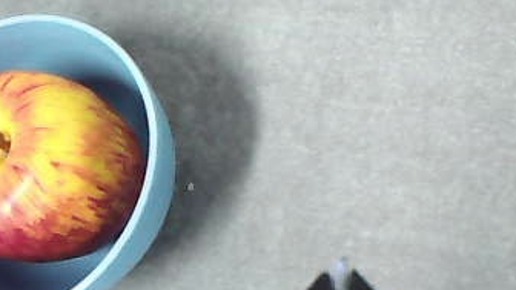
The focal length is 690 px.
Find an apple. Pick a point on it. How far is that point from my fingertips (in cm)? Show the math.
Where the fingertips would meet: pixel (341, 289), depth ≈ 13.4 cm
Apple: pixel (31, 164), depth ≈ 24.7 cm
Ahead = object depth - fingertip depth = 24.7 - 13.4 = 11.3 cm
Right of the fingertips ≈ -11.0 cm
Down from the fingertips ≈ -2.3 cm
Straight-line distance = sqrt(ahead^2 + right^2 + down^2) = sqrt(11.3^2 + (-11.0)^2 + (-2.3)^2) = 15.9 cm
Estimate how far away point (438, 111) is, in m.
0.286
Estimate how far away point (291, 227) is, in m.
0.288
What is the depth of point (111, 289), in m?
0.299
